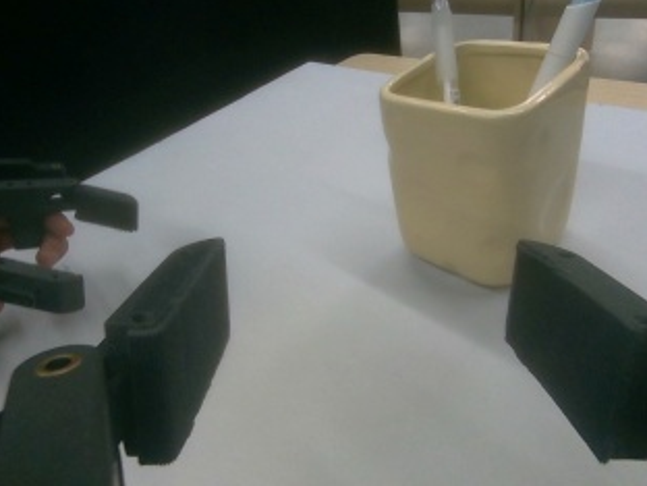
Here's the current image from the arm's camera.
How wide do my fingers need to spread to hold the cup in cm?
Side to side, the width of the cup is about 9.8 cm.

What distance is the white pen located at 442,15 from the camera at in cm?
The camera sees the white pen located at 442,15 at a depth of 24.4 cm.

how far between the cup located at 482,152 and the white pen located at 442,15
Measure in cm.
The straight-line distance between the cup located at 482,152 and the white pen located at 442,15 is 9.3 cm.

